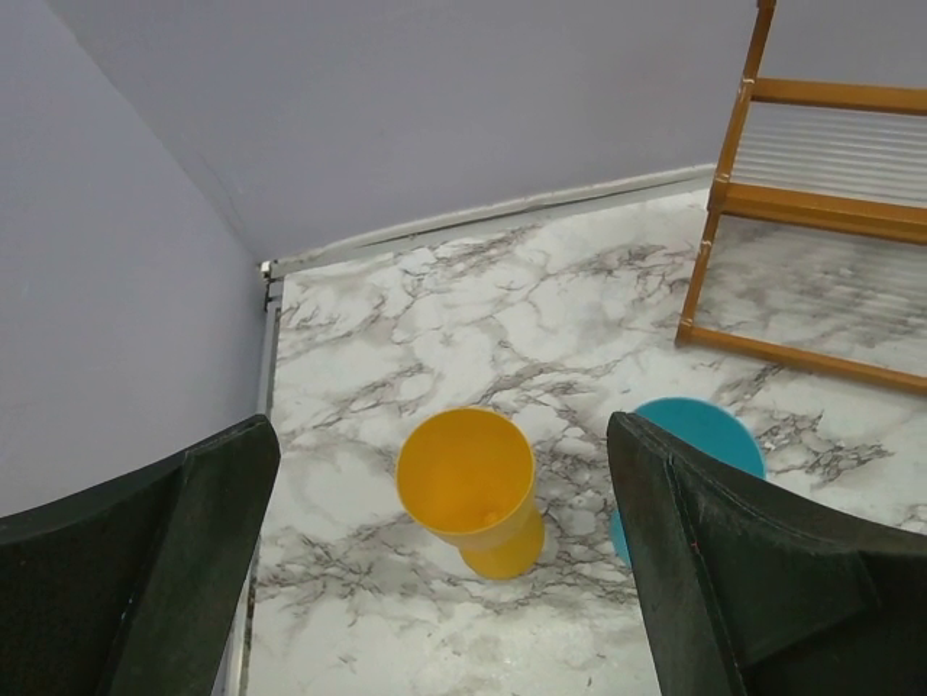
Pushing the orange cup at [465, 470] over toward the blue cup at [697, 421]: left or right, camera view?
right
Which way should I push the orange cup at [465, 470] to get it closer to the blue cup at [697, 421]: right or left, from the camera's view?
right
